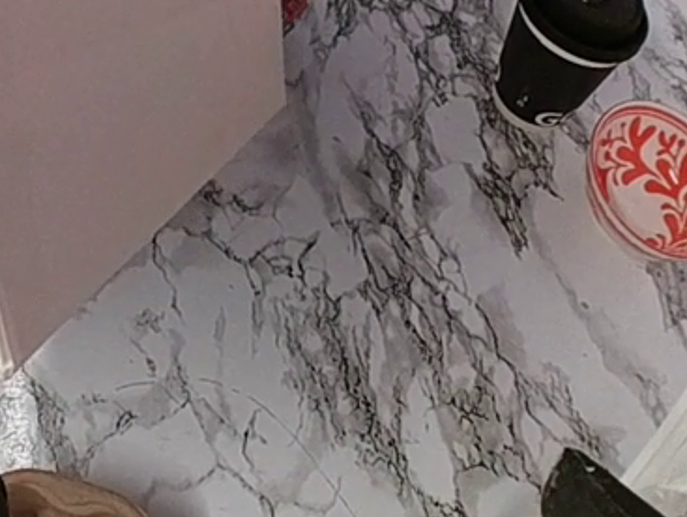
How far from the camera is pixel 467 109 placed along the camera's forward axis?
1.488 feet

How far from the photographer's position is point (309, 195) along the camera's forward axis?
41.2 cm

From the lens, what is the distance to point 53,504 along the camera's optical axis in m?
0.287

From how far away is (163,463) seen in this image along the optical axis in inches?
13.38

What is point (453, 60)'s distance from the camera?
1.538 feet

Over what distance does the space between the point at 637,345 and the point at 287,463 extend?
23.8 cm

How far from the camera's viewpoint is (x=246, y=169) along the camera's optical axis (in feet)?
1.357

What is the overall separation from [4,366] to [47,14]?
8.4 centimetres

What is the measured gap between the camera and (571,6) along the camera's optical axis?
0.344m

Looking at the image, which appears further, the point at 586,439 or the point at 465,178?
the point at 465,178

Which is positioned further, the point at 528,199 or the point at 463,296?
the point at 528,199

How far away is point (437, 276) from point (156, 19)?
0.878ft

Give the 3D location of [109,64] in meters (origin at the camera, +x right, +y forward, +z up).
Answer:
(-0.061, 0.156, 0.050)

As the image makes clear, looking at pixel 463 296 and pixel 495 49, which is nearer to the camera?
pixel 463 296

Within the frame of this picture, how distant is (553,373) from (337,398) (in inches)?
5.34

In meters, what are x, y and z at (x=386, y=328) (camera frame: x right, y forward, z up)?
(0.026, 0.386, -0.042)

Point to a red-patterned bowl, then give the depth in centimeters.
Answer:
(661,175), 43.0 centimeters

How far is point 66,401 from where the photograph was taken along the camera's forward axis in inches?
13.52
